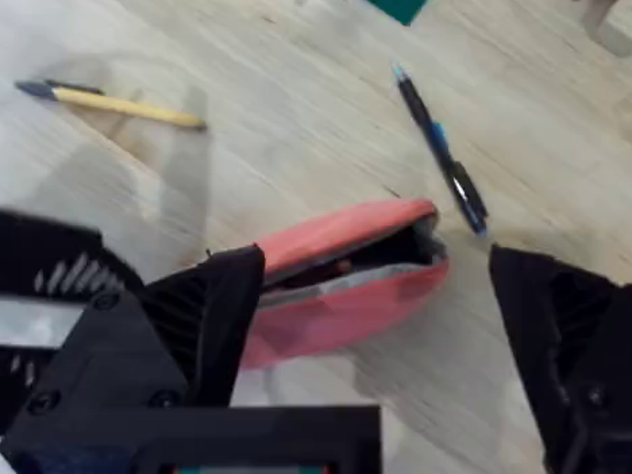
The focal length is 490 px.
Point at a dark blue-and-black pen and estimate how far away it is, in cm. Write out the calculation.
Pixel: (438, 147)
Edge pixels: (401, 69), (486, 233)
Size in the image = sqrt((486 - 401)^2 + (233 - 69)^2) = 185 px
Real size ≈ 13.7 cm
Distance = focal length * real size / size in the image = 490 * 13.7 / 185 = 36.3 cm
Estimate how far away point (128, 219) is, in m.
0.375
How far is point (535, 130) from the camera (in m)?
0.374
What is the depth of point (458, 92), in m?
0.377
